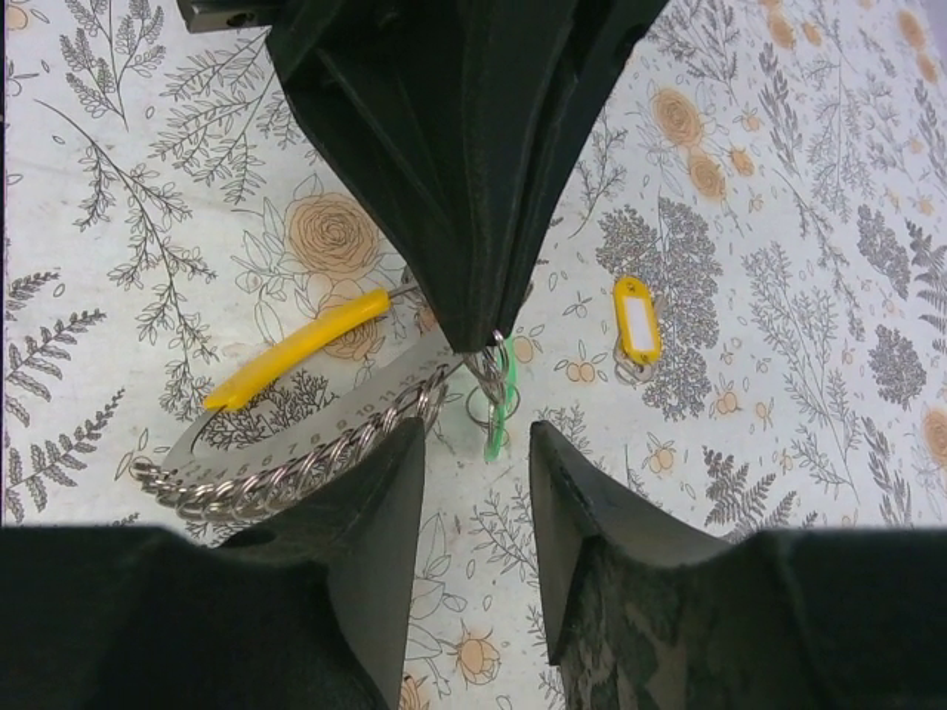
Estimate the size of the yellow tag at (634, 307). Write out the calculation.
True size ≈ 4.8 cm
Endpoints: (628, 276), (645, 364)
Apparent size = √((645 - 628)² + (364 - 276)²) = 90 px
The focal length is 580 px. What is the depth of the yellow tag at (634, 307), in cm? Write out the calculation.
Distance = focal length × true size / apparent size = 580 × 4.8 / 90 = 30.9 cm
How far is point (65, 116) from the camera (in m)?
0.212
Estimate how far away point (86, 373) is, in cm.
19.6
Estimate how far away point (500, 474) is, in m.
0.252
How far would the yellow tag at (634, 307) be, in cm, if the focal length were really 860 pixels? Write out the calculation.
Distance = focal length × true size / apparent size = 860 × 4.8 / 90 = 45.9 cm
